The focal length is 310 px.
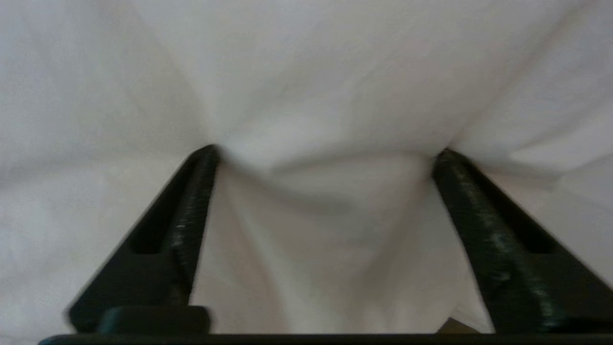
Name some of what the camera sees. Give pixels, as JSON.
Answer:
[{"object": "duvet", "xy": [311, 96]}]

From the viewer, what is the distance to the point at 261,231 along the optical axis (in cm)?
14.3

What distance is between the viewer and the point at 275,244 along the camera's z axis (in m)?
0.143
